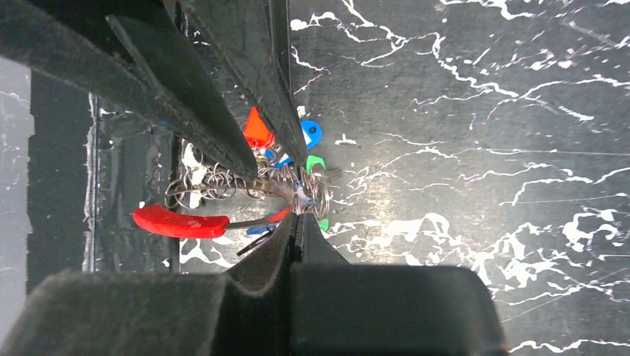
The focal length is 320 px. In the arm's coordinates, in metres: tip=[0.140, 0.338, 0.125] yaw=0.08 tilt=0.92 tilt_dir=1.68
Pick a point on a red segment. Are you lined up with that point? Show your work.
Red segment: pixel (165, 222)
Going straight down, the gripper lands at: (308, 209)
Offset right in the picture ≈ -0.065 m
Offset up in the picture ≈ -0.002 m
Picture right, in the arm's axes = (cos(yaw), sin(yaw)) = (cos(0.08), sin(0.08)) = (0.997, 0.080)
Picture up, in the arm's axes = (-sin(yaw), cos(yaw)) = (-0.080, 0.997)
Move = offset right × picture right + offset up × picture up = -0.065 × (0.997, 0.080) + (-0.002) × (-0.080, 0.997) = (-0.065, -0.007) m
Goal = tip + move = (0.140, 0.338) + (-0.065, -0.007) = (0.075, 0.331) m
Length of the move = √((-0.065)² + (-0.007)²) = 0.065 m
Lined up (within 0.02 m)? 0.065 ≥ 0.02, so no
